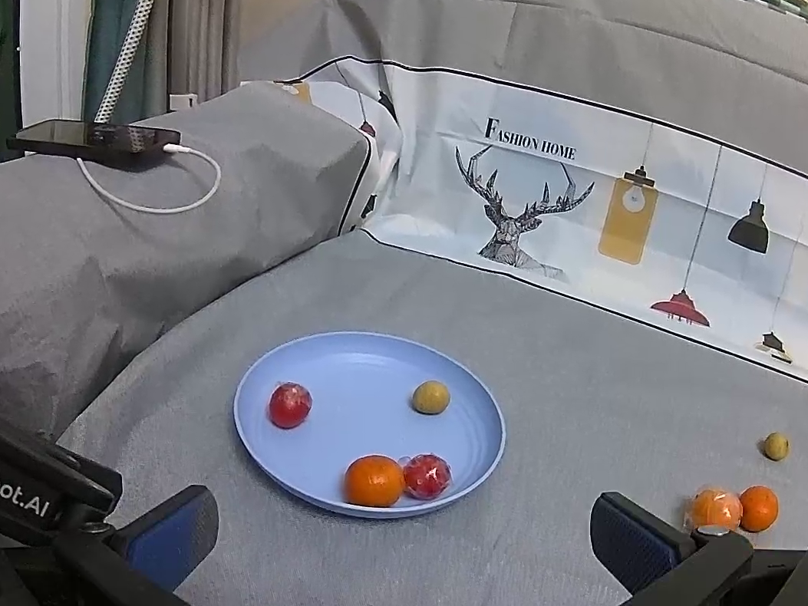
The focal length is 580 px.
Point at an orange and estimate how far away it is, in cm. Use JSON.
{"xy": [374, 476], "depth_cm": 35.2}
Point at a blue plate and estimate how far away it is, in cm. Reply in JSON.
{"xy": [362, 380], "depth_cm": 47.1}
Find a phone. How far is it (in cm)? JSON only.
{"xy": [106, 144], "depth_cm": 40.1}
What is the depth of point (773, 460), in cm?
45.7
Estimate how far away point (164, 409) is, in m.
0.404
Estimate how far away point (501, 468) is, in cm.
41.7
